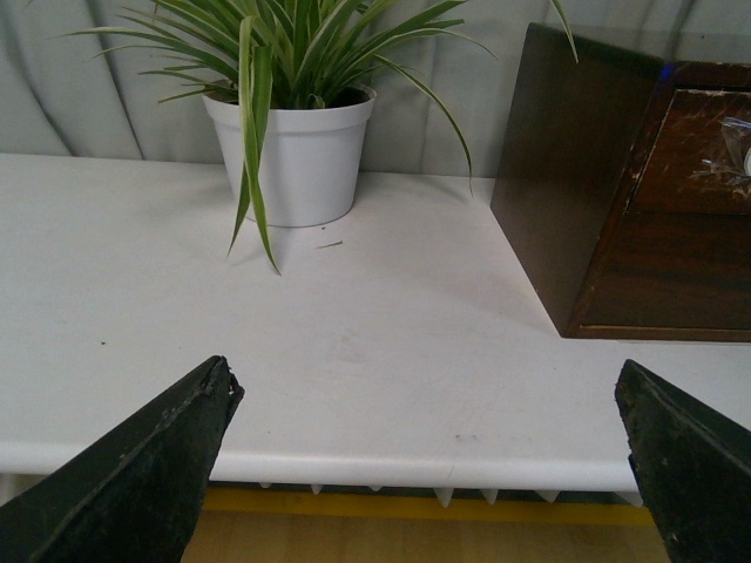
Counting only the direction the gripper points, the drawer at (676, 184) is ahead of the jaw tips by 23.0 cm.
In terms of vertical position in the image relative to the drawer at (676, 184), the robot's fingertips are further down.
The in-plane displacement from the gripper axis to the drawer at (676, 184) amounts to 19.6 cm to the right and 3.0 cm down.
